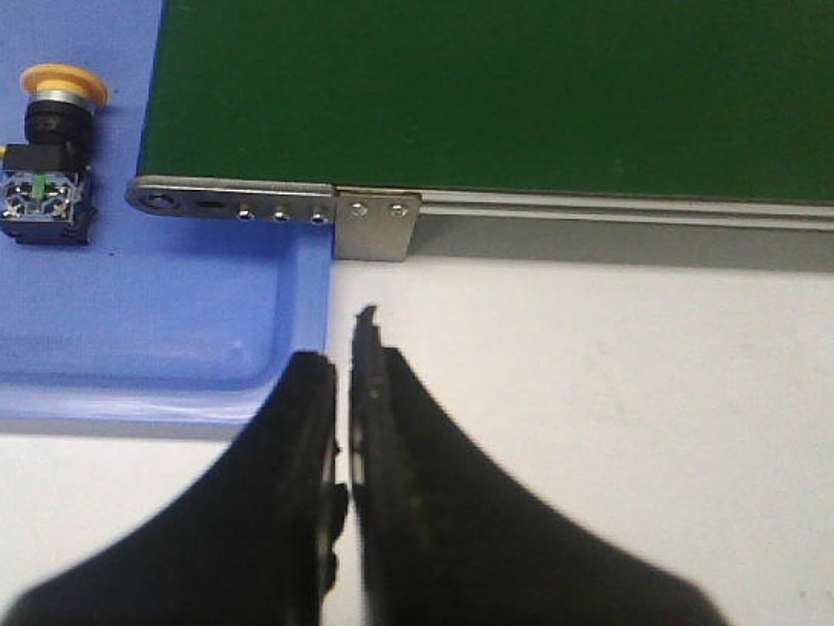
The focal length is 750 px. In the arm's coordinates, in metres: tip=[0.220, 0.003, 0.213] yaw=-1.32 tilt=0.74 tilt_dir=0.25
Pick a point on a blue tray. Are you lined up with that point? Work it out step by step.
Blue tray: pixel (172, 320)
Spot straight below the gripper: (342, 442)
Offset right in the image ~ -0.068 m
Offset up in the image ~ 0.071 m
Image right, in the arm's axes = (cos(yaw), sin(yaw)) = (cos(-1.32), sin(-1.32)) = (0.248, -0.969)
Image up, in the arm's axes = (-sin(yaw), cos(yaw)) = (0.969, 0.248)
Move = offset right * image right + offset up * image up = -0.068 * (0.248, -0.969) + 0.071 * (0.969, 0.248) = (0.052, 0.084) m
Target = tip + move = (0.220, 0.003) + (0.052, 0.084) = (0.272, 0.087) m
Length of the move = sqrt(0.052**2 + 0.084**2) = 0.099 m
Lined up (within 0.02 m)? 0.099 >= 0.02, so no
